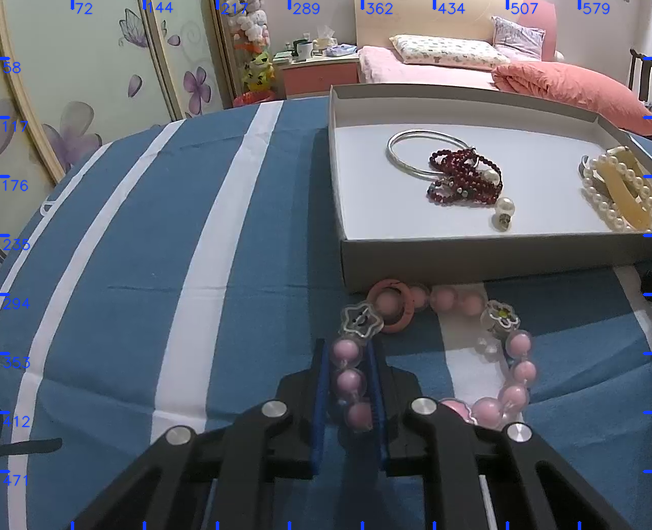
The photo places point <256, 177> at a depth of 223 mm.
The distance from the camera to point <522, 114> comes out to 252 mm.
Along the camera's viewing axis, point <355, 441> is 103 mm out.
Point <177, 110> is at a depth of 1213 mm.
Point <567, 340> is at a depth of 115 mm.
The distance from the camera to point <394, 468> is 62 mm.
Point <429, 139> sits 236 mm from the camera.
